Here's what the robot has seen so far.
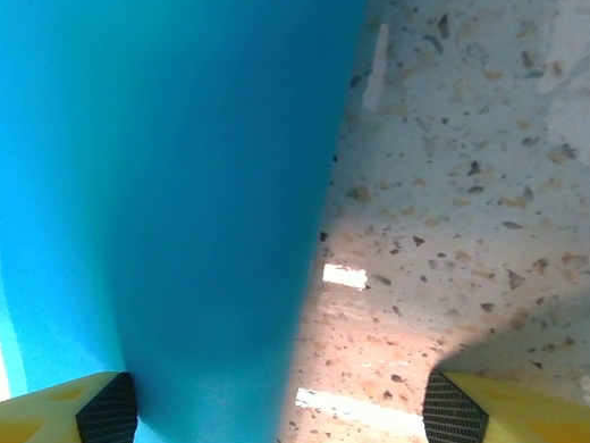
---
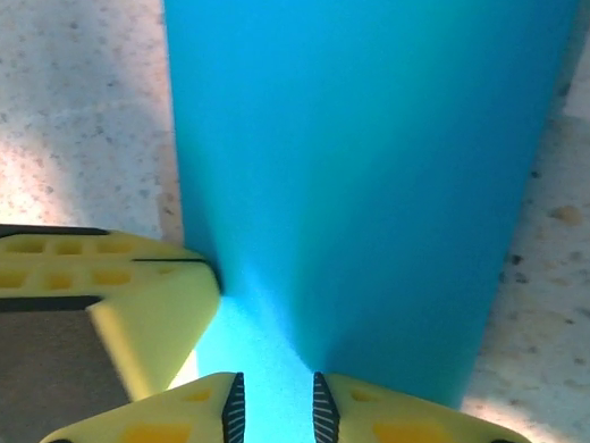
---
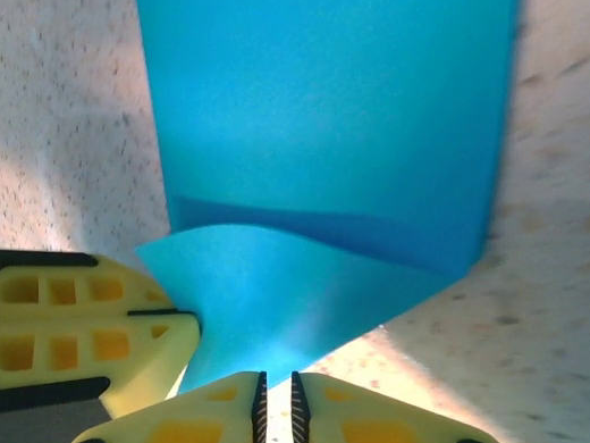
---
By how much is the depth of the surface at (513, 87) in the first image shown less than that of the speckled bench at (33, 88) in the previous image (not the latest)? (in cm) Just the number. 9.5
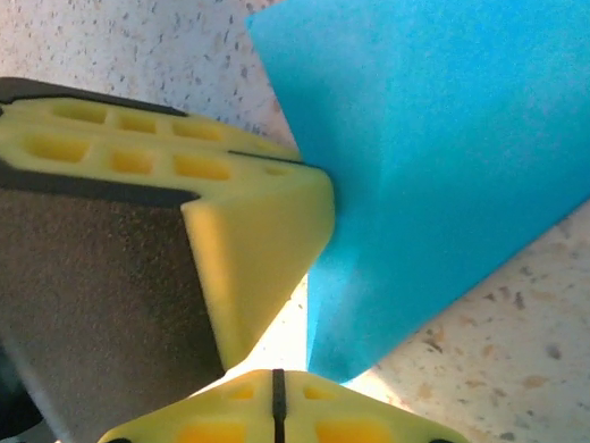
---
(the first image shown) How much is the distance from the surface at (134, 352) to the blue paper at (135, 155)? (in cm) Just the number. 5.0
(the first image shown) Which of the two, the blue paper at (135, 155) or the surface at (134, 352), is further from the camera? surface at (134, 352)
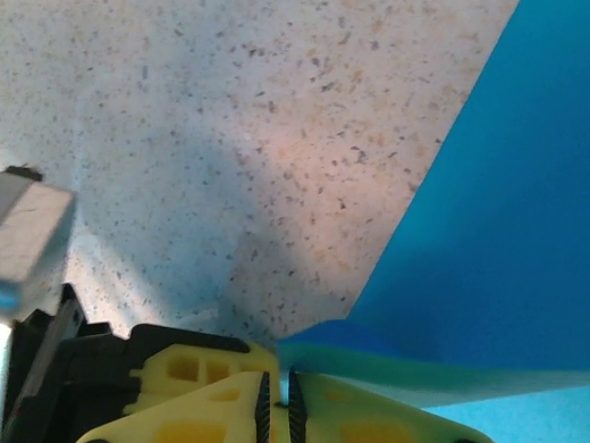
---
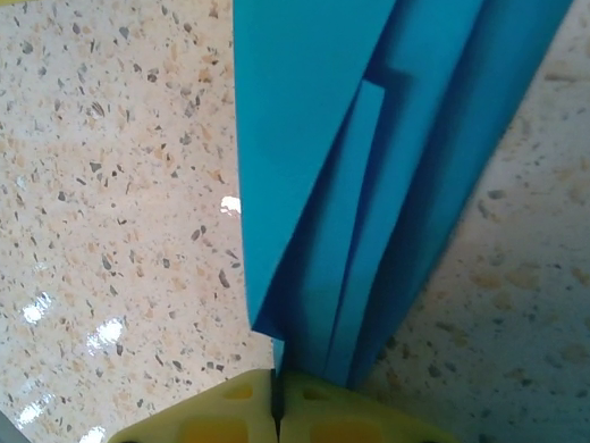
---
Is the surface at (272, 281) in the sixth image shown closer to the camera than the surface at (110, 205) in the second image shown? yes
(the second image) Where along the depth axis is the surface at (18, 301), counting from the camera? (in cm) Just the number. 9.2
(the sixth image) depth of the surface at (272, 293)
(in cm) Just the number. 9.0
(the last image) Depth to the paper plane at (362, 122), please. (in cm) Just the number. 7.4
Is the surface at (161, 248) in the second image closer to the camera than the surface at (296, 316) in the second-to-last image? yes
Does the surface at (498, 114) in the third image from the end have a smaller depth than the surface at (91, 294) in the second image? yes
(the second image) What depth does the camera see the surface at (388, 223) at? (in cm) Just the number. 8.9
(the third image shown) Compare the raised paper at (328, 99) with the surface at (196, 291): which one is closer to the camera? raised paper at (328, 99)
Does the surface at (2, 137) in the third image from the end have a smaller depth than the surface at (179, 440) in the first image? yes
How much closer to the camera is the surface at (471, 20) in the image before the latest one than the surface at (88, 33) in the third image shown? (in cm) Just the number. 5.2
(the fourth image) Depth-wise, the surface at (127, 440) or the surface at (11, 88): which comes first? surface at (127, 440)
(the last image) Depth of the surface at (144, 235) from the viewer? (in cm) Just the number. 10.7
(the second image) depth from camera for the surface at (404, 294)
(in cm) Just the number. 9.2
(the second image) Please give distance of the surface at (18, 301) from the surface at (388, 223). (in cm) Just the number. 8.0
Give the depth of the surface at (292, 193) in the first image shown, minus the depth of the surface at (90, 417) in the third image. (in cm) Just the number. -3.0
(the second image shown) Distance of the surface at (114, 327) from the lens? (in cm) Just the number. 9.7
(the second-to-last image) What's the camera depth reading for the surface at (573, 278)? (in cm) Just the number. 8.8
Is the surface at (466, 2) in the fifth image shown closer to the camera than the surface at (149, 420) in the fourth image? no
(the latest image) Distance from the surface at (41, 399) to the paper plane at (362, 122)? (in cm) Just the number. 14.5
